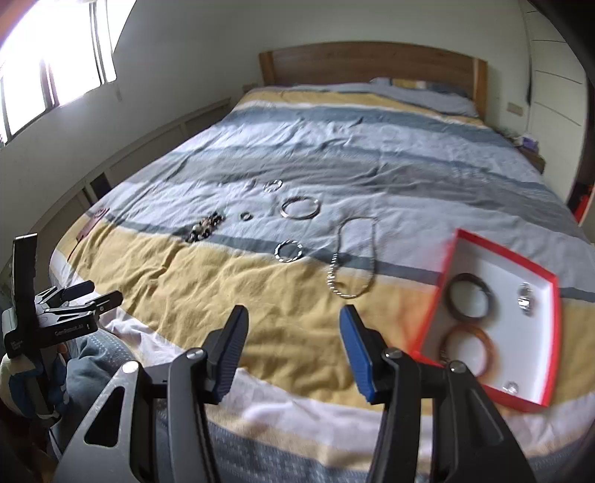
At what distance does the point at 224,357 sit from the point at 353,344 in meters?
0.052

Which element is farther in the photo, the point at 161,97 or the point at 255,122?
the point at 161,97

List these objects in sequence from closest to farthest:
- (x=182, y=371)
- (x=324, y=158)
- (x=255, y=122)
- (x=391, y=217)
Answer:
(x=182, y=371), (x=391, y=217), (x=324, y=158), (x=255, y=122)

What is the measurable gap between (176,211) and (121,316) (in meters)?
0.269

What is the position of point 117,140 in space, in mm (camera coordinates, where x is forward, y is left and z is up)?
(1037, 1169, 722)

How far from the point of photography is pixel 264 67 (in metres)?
1.502

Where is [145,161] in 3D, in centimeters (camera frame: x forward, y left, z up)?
(130.4, 107.1, 64.1)

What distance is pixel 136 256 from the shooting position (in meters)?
0.384

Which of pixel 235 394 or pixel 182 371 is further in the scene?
pixel 235 394

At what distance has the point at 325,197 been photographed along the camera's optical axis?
1.416 ft

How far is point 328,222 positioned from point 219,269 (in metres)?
0.191

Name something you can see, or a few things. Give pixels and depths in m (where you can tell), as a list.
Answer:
- chain necklace (353, 256)
- red tray (549, 336)
- whole red box (502, 256)
- bed (259, 297): 0.282 m

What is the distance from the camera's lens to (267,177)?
523 millimetres

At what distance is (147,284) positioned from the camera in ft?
1.063

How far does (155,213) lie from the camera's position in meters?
0.488

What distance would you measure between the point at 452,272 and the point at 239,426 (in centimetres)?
32.3

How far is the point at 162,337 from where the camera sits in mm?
254

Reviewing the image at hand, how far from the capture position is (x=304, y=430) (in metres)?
0.162
